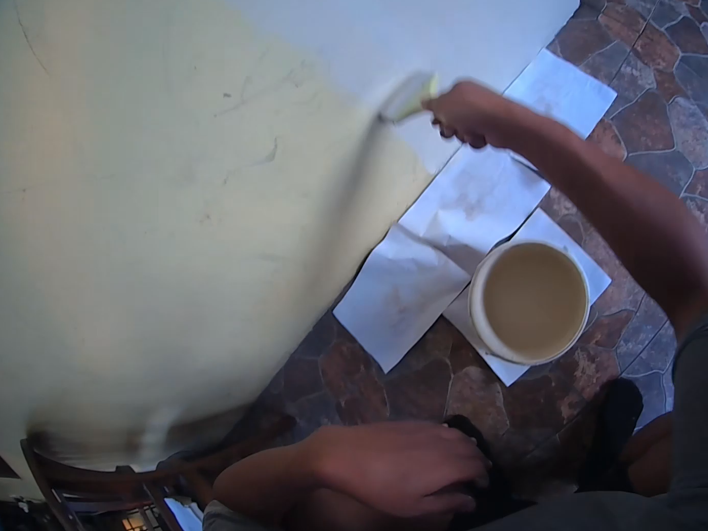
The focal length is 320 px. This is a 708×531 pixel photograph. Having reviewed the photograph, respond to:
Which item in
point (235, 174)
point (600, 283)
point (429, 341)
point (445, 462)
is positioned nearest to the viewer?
point (445, 462)

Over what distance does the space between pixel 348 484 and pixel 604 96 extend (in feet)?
2.634

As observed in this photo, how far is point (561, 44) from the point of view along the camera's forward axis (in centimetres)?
49.2

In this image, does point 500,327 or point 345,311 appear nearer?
point 500,327

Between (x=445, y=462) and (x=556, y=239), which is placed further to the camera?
(x=556, y=239)

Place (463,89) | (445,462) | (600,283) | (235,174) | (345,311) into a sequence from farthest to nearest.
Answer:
(345,311)
(600,283)
(235,174)
(463,89)
(445,462)

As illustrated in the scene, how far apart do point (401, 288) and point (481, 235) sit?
8.28 inches

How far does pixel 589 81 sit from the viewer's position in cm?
46.2

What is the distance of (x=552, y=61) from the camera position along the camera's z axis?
0.511 m

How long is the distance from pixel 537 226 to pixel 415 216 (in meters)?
0.266

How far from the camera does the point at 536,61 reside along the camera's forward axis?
0.530 metres

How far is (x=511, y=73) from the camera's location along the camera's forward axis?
1.796ft

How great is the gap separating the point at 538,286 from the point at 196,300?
0.601 m

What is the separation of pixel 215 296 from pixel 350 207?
0.292 meters

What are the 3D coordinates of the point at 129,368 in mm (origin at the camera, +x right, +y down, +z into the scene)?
(-463, 213, 498)

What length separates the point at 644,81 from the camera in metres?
0.378

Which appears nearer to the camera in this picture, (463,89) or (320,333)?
(463,89)

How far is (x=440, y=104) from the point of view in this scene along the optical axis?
29.8 cm

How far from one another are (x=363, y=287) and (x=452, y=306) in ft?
0.706

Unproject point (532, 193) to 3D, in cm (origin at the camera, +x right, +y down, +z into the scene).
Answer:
(36.0, -14.4, 55.1)

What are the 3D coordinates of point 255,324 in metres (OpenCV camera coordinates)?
(-0.222, 0.132, 0.673)

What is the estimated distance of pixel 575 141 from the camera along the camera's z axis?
0.204 meters

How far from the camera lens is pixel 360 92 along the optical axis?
0.385 m
